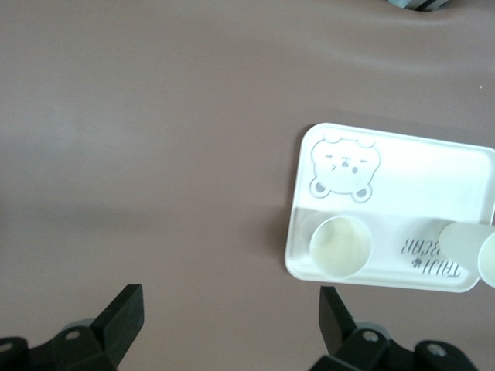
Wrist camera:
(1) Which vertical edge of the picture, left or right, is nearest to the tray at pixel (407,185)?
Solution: right
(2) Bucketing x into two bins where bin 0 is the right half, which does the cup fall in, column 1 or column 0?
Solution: column 0
